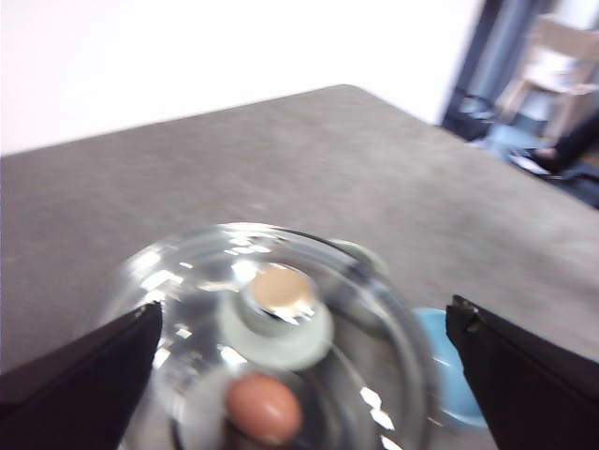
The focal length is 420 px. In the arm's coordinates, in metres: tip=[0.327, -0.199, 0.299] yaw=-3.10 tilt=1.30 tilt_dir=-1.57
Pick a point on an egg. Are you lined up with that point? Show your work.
Egg: at (265, 409)
Spot straight below the gripper: below the picture
Gap right in the picture ≈ 0.000 m
Gap up in the picture ≈ 0.082 m
Picture right, in the arm's axes = (cos(yaw), sin(yaw)) = (cos(-3.10), sin(-3.10)) = (-0.999, -0.042)
Picture up, in the arm's axes = (-sin(yaw), cos(yaw)) = (0.042, -0.999)
Move = gap right * picture right + gap up * picture up = 0.000 * (-0.999, -0.042) + 0.082 * (0.042, -0.999) = (0.003, -0.082) m
New position = tip + move = (0.327, -0.199) + (0.003, -0.082) = (0.330, -0.281) m
Distance to move = sqrt(0.003^2 + (-0.082)^2) = 0.082 m
Lined up (within 0.02 m)? 0.082 >= 0.02, so no
